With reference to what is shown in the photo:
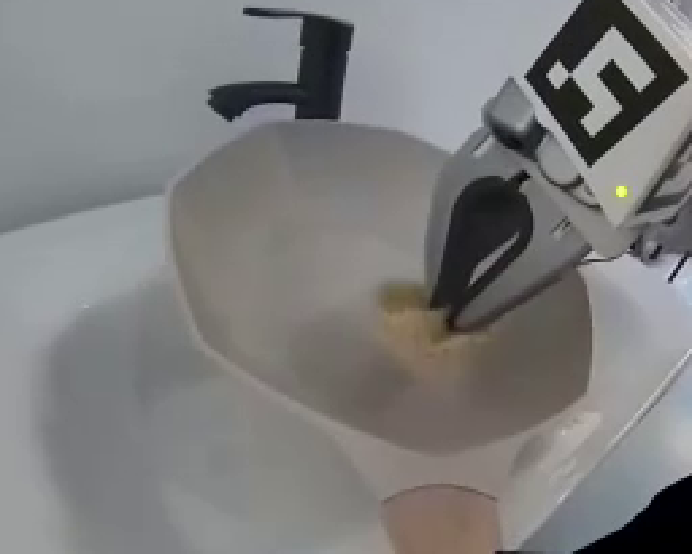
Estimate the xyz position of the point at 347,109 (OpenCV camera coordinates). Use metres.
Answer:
(-0.002, -0.201, 0.486)

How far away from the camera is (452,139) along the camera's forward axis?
1.913ft

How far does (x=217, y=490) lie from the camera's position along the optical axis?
0.668ft

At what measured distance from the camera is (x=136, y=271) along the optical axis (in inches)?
12.80

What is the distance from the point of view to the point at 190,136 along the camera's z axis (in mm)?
414

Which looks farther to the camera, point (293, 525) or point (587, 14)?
point (293, 525)

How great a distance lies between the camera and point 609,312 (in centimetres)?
36.4

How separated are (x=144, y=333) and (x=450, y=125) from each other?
0.480m

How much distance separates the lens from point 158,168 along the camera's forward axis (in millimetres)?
413

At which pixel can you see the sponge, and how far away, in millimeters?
(417, 314), 237 millimeters

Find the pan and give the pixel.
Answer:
(341, 293)

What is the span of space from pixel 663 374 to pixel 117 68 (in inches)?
22.41

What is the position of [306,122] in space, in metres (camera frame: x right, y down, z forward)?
(-0.035, -0.133, 0.354)

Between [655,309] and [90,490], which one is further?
[655,309]

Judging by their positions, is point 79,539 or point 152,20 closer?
point 79,539

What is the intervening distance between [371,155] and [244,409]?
0.807 feet

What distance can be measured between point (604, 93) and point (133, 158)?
1.331ft

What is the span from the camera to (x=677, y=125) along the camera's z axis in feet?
0.359

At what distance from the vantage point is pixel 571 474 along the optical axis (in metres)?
0.217
